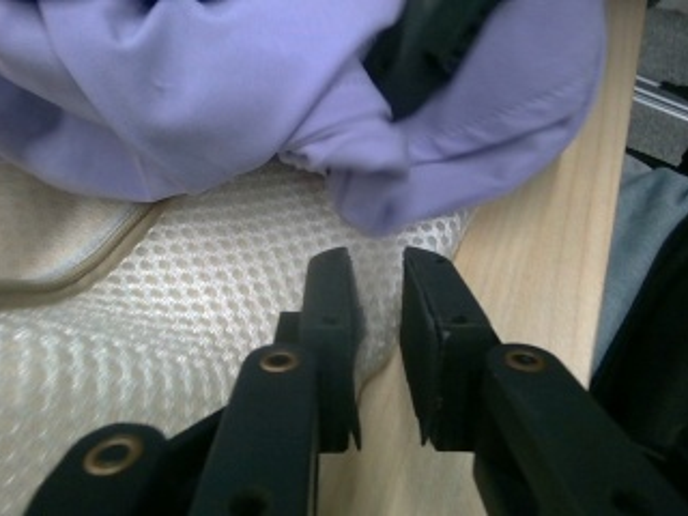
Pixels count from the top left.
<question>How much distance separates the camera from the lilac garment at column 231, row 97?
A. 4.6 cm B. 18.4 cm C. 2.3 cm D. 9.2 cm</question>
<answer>D</answer>
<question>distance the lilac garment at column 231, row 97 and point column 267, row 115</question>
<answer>0.8 cm</answer>
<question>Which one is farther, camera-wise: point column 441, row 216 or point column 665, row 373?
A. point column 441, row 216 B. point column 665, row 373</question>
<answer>B</answer>
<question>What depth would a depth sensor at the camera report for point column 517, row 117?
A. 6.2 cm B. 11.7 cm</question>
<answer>B</answer>
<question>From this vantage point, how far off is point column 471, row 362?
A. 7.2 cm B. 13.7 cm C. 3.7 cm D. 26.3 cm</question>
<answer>A</answer>
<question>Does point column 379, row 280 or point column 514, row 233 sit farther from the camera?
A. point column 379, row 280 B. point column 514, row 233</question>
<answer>B</answer>
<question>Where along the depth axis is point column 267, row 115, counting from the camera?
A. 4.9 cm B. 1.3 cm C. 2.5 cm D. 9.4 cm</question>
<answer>D</answer>
